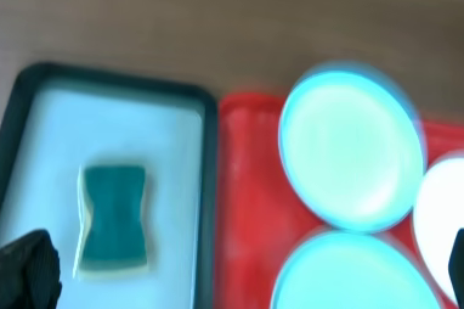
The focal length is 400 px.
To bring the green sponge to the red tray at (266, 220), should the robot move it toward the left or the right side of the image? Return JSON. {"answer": "right"}
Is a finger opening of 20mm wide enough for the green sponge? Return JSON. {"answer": false}
